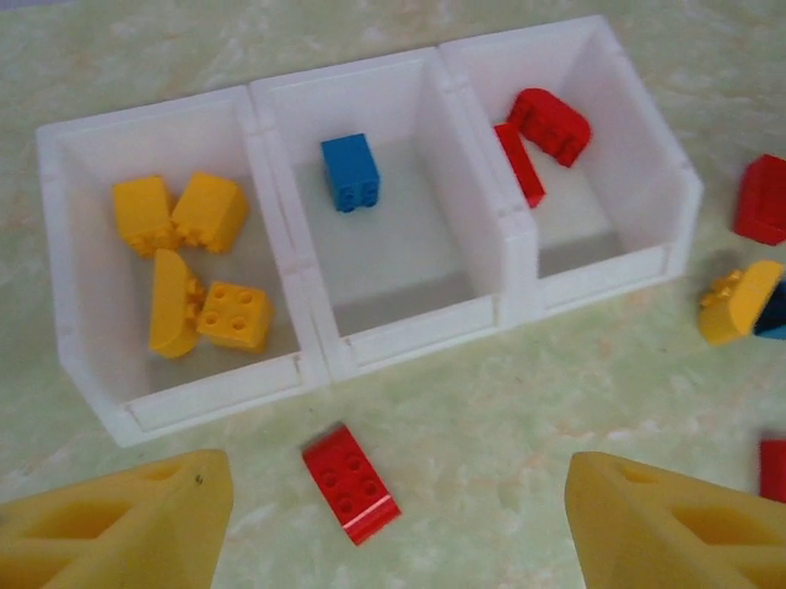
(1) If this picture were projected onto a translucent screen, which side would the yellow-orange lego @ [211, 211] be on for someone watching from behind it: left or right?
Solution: Right.
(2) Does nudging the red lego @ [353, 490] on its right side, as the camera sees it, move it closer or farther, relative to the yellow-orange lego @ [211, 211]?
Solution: Closer.
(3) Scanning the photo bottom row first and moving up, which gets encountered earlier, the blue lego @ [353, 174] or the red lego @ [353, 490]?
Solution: The red lego.
